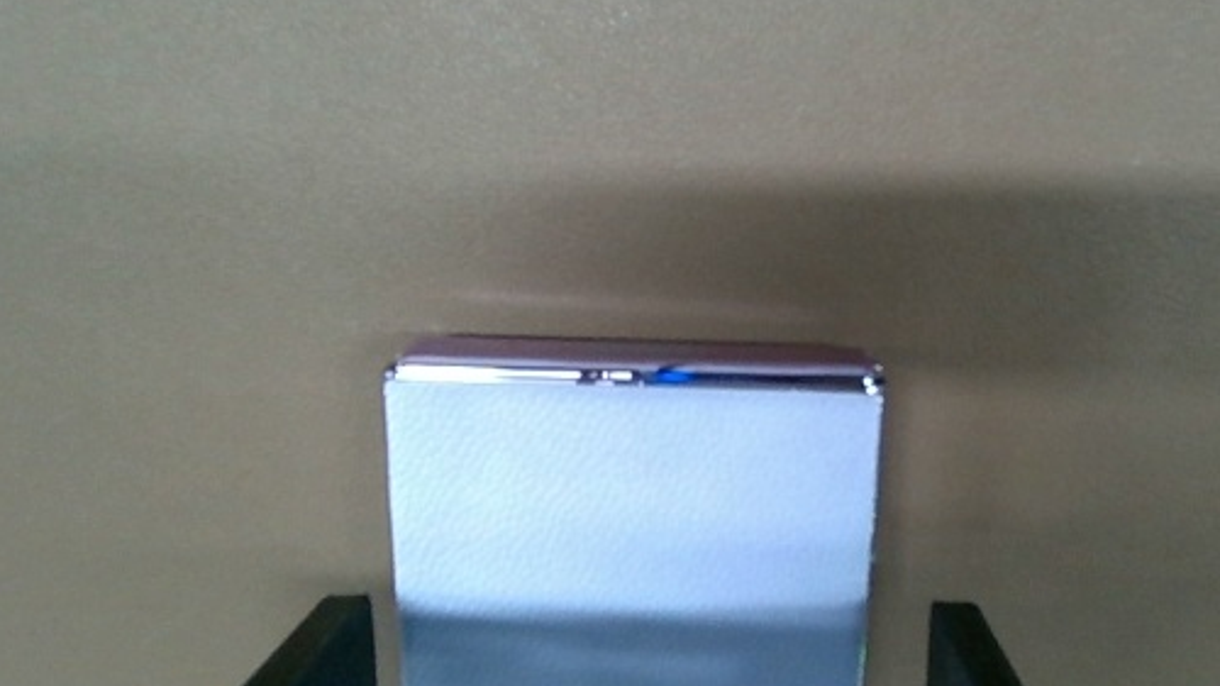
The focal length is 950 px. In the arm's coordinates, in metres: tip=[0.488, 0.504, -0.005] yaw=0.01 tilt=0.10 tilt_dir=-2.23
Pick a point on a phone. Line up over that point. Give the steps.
Phone: pixel (633, 523)
Where the gripper would land: (661, 625)
Offset right in the image: about -0.001 m
Offset up in the image: about 0.029 m
Image right, in the arm's axes = (cos(yaw), sin(yaw)) = (cos(0.01), sin(0.01)) = (1.000, 0.010)
Image up, in the arm's axes = (-sin(yaw), cos(yaw)) = (-0.010, 1.000)
Move = offset right * image right + offset up * image up = -0.001 * (1.000, 0.010) + 0.029 * (-0.010, 1.000) = (-0.001, 0.029) m
Target = tip + move = (0.488, 0.504) + (-0.001, 0.029) = (0.487, 0.533) m
Distance to move = sqrt((-0.001)^2 + 0.029^2) = 0.029 m
Lined up before moving (within 0.02 m)? 0.029 >= 0.02, so no
